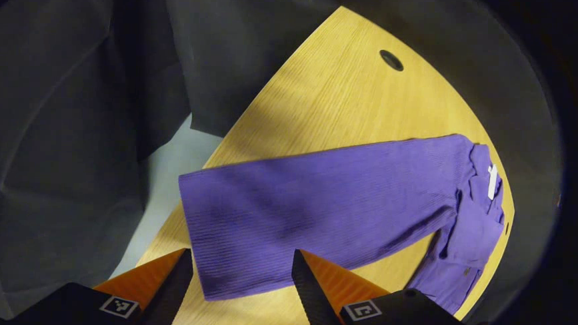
Compute the depth of the spot at (98, 228) in camera coordinates. -> Approx. 33.6 cm.
Please tell me the depth of the spot at (220, 182) as seen from the camera. -> Approx. 17.9 cm.
Compute the depth of the spot at (313, 123) in camera coordinates. -> Approx. 23.4 cm.
